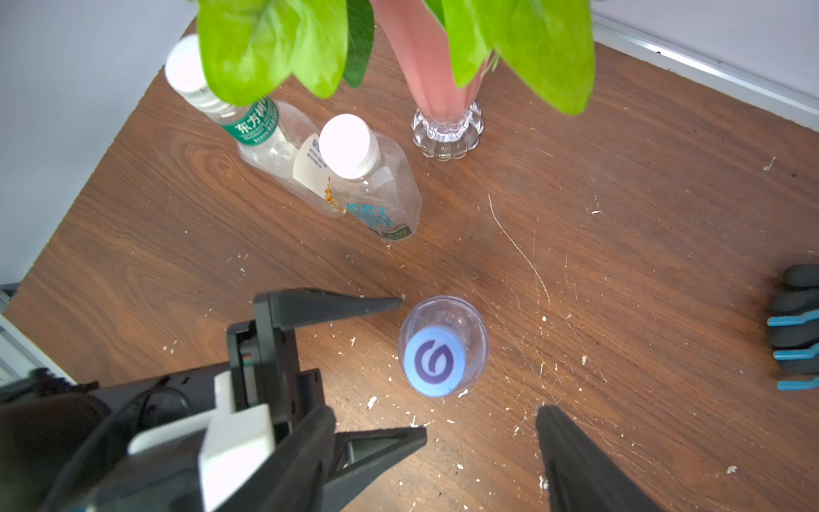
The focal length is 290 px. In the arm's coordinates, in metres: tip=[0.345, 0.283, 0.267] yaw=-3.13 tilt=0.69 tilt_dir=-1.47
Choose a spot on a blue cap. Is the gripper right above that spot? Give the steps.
Blue cap: at (436, 354)
Where the gripper would land: (432, 390)
Error right in the image ≈ 0.002 m
Error up in the image ≈ 0.016 m
Image right, in the arm's axes = (cos(yaw), sin(yaw)) = (cos(-3.13), sin(-3.13)) = (-1.000, -0.012)
Image up, in the arm's axes = (-sin(yaw), cos(yaw)) = (0.012, -1.000)
Move = error right · image right + error up · image up = 0.002 · (-1.000, -0.012) + 0.016 · (0.012, -1.000) = (-0.002, -0.016) m
New position = tip + move = (0.345, 0.283) + (-0.002, -0.016) = (0.343, 0.267) m
Distance to move = √((-0.002)² + (-0.016)²) = 0.016 m
Lined up (within 0.02 m)? 0.016 < 0.02, so yes
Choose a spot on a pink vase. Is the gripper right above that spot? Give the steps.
Pink vase: at (448, 123)
Where the gripper would land: (432, 390)
Error right in the image ≈ 0.011 m
Error up in the image ≈ 0.243 m
Image right, in the arm's axes = (cos(yaw), sin(yaw)) = (cos(-3.13), sin(-3.13)) = (-1.000, -0.012)
Image up, in the arm's axes = (-sin(yaw), cos(yaw)) = (0.012, -1.000)
Move = error right · image right + error up · image up = 0.011 · (-1.000, -0.012) + 0.243 · (0.012, -1.000) = (-0.008, -0.243) m
New position = tip + move = (0.345, 0.283) + (-0.008, -0.243) = (0.337, 0.040) m
Distance to move = √((-0.008)² + (-0.243)²) = 0.243 m
Lined up (within 0.02 m)? 0.243 ≥ 0.02, so no
